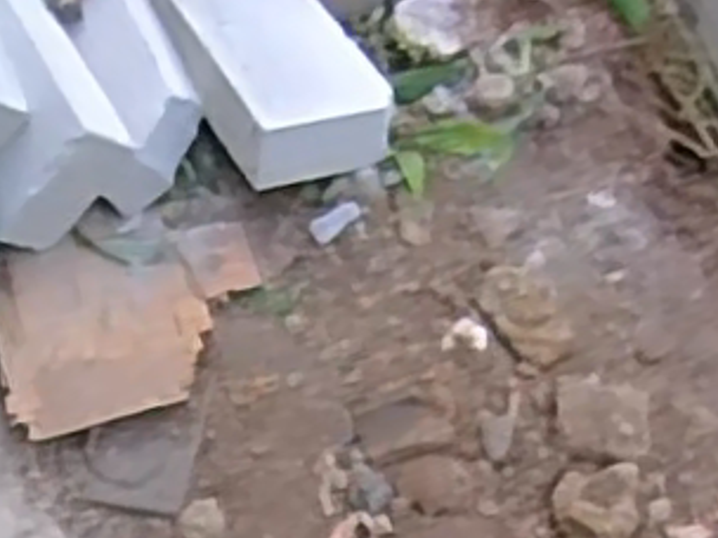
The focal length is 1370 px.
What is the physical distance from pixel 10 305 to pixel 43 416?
0.151m

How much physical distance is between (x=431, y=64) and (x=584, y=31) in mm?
206

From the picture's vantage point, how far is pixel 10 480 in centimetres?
154.6

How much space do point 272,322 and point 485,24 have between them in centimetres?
48.3

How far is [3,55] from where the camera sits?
1609 mm

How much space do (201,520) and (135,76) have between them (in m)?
0.562

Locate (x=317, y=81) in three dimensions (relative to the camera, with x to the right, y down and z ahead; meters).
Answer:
(-0.054, -0.232, 1.705)

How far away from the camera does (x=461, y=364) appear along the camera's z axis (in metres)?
1.630

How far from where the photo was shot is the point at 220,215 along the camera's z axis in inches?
69.21

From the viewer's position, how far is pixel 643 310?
1.685 metres

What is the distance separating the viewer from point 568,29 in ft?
6.000

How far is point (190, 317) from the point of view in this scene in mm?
1619

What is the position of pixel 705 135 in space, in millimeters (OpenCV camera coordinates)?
(457, -182, 1975)

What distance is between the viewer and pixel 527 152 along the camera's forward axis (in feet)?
5.894

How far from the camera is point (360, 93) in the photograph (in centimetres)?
170.2

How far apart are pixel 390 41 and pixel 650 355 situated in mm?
507

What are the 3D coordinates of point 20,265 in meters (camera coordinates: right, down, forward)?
(-0.420, -0.004, 1.655)
